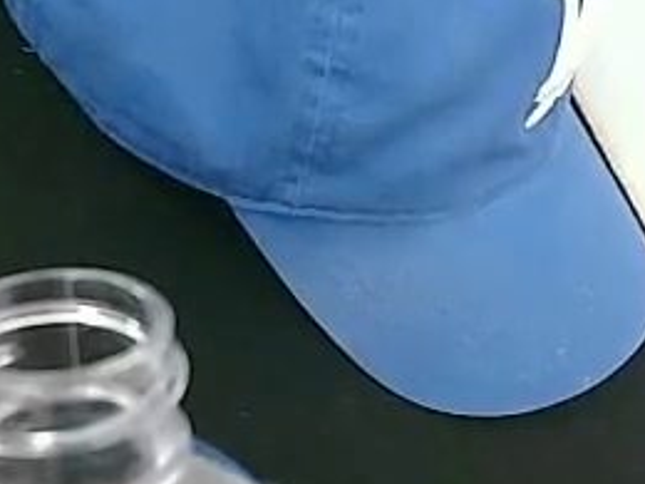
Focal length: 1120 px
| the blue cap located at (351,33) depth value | 28.7 cm |
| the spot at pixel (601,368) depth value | 36.5 cm |
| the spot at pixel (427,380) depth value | 34.2 cm |
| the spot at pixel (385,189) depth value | 31.7 cm |
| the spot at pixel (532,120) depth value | 32.5 cm |
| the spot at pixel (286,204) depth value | 31.6 cm |
